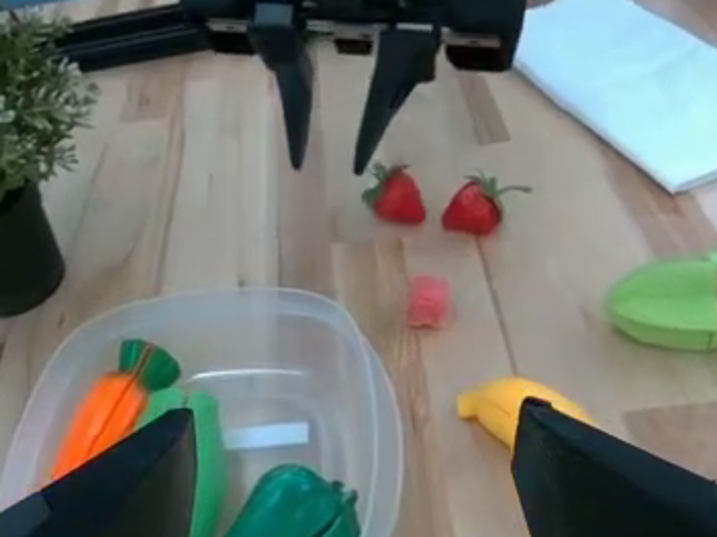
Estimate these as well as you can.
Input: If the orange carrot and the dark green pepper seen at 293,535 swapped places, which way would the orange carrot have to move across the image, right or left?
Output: right
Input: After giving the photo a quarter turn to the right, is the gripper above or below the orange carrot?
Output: below
